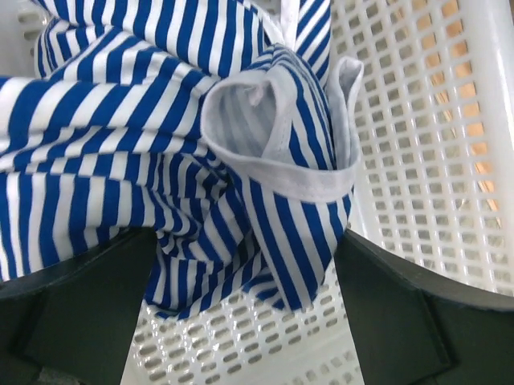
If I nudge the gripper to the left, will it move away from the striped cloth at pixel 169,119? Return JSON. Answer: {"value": false}
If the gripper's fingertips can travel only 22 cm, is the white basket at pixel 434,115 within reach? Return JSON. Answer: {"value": true}
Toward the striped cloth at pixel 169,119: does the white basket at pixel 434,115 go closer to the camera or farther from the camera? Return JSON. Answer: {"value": "closer"}
